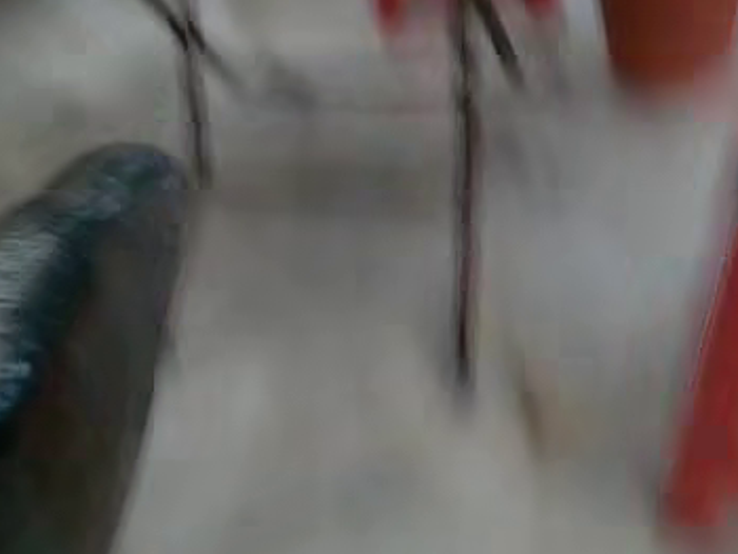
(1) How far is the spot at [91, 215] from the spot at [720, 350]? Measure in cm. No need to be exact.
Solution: 67 cm
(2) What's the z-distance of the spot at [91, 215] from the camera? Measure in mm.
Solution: 74 mm
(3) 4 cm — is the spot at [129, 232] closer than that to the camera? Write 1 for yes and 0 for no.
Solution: 0
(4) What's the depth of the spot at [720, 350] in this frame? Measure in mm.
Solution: 674 mm
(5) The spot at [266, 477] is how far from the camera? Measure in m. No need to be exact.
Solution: 1.03 m
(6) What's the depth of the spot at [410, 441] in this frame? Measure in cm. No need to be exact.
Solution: 103 cm
